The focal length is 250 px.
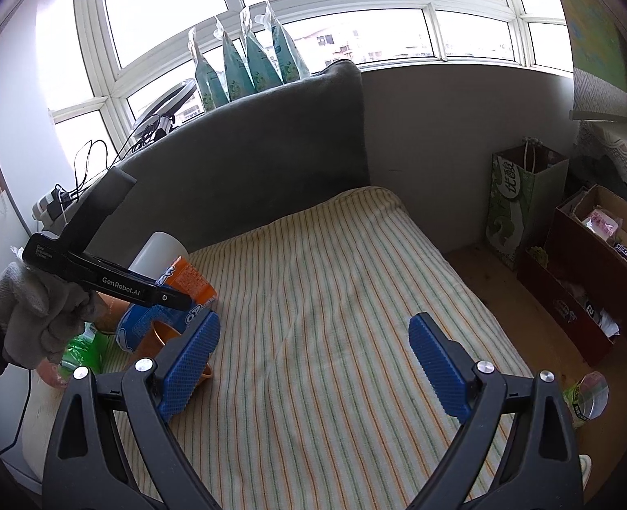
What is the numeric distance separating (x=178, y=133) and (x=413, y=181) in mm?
419

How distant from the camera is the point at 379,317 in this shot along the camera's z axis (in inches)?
8.12

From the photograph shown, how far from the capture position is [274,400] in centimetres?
16.9

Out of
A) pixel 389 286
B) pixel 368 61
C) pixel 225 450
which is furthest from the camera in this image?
pixel 368 61

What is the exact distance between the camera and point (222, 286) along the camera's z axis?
30.3 cm

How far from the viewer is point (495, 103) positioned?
0.333 m

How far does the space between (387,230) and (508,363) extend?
0.197 metres

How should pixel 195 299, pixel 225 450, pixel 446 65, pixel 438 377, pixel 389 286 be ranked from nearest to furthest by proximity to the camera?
1. pixel 438 377
2. pixel 225 450
3. pixel 389 286
4. pixel 195 299
5. pixel 446 65

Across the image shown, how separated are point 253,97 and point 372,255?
28.2 centimetres

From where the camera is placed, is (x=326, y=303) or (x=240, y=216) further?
(x=240, y=216)

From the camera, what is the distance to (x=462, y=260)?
0.528 m

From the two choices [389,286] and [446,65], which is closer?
[389,286]

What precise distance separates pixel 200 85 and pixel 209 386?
550mm

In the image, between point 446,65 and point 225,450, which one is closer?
point 225,450

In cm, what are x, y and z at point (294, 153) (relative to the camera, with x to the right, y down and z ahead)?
(-2.9, -15.6, 36.5)

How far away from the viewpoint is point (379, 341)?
0.189 metres

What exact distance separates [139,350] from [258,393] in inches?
4.48

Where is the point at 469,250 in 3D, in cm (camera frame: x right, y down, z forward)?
(38.8, -0.7, 53.9)

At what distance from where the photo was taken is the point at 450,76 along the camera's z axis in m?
0.307

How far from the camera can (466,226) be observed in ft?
1.671

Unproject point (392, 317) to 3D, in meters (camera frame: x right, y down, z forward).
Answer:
(0.066, 0.053, 0.201)

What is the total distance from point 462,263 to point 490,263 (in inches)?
2.96

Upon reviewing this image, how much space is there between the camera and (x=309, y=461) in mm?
130
